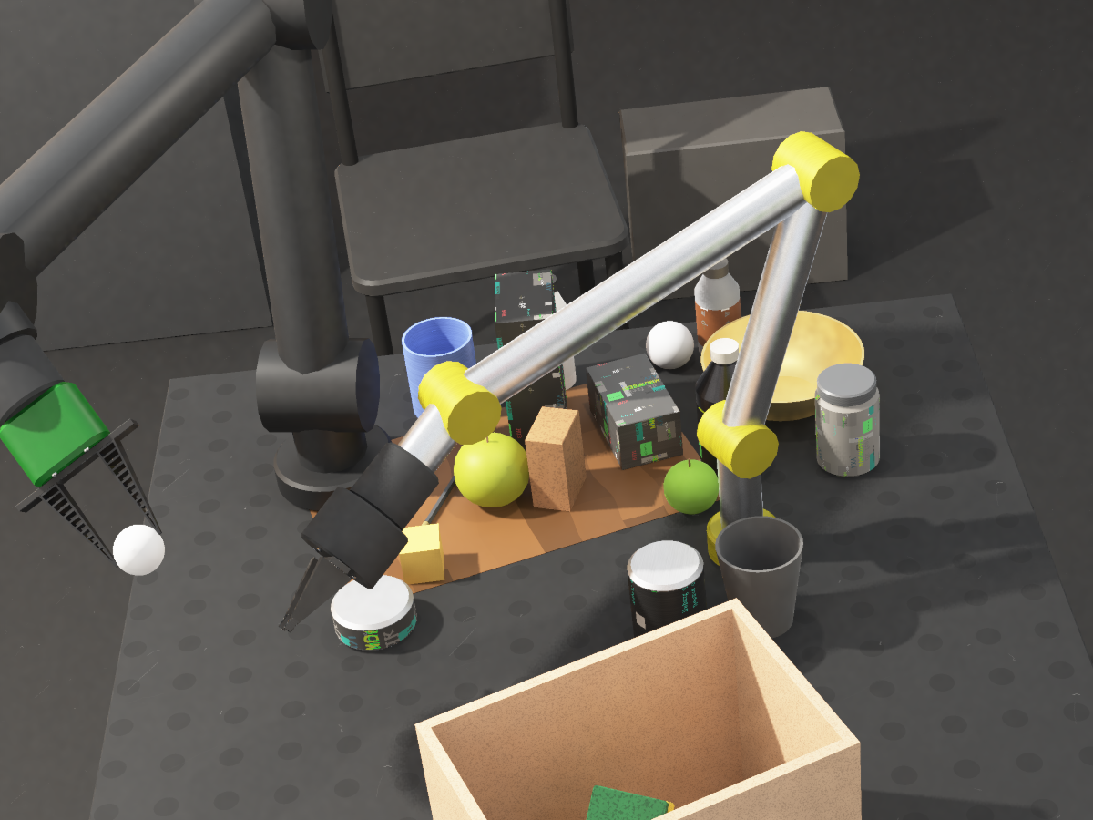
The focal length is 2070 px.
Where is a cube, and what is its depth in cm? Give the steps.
Position in the image: (423, 555)
Opposite edges: (417, 526), (424, 582)
Apparent size = sqrt((424 - 417)^2 + (582 - 526)^2) = 56 px
Real size ≈ 5.9 cm
Depth = focal length * real size / apparent size = 2070 * 5.9 / 56 = 218.1 cm
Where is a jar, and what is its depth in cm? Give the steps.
Position in the image: (847, 420)
Opposite edges: (845, 363), (849, 476)
Apparent size = sqrt((849 - 845)^2 + (476 - 363)^2) = 113 px
Real size ≈ 12.3 cm
Depth = focal length * real size / apparent size = 2070 * 12.3 / 113 = 225.3 cm
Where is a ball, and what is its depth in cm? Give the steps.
Position in the image: (138, 549)
Opposite edges: (113, 550), (164, 550)
Apparent size = 164 - 113 = 51 px
Real size ≈ 4.2 cm
Depth = focal length * real size / apparent size = 2070 * 4.2 / 51 = 170.5 cm
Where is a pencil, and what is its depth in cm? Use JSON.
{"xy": [440, 502], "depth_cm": 227.5}
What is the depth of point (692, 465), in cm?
220.4
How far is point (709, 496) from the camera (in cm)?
219.6
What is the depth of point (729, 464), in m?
2.054
